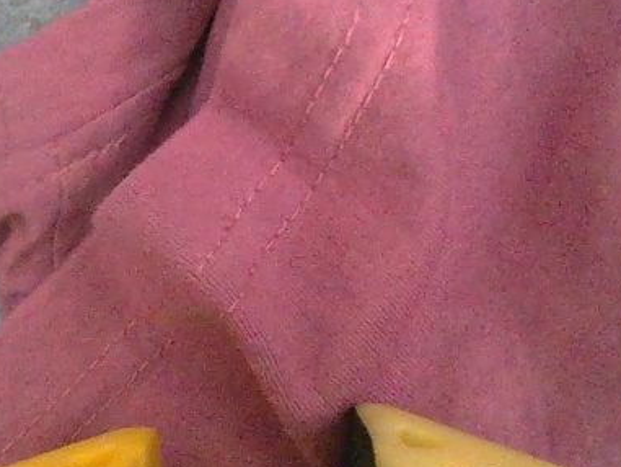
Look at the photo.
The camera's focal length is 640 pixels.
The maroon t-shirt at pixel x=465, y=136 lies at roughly 12.4 cm from the camera.
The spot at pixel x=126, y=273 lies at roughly 10.2 cm from the camera.
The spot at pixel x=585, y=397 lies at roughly 12.5 cm from the camera.
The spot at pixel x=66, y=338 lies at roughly 10.0 cm from the camera.
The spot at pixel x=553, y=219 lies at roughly 12.8 cm from the camera.
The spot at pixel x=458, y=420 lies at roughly 11.9 cm from the camera.
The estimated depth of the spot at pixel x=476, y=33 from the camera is 12.6 cm.
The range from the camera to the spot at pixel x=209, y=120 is 10.6 cm.
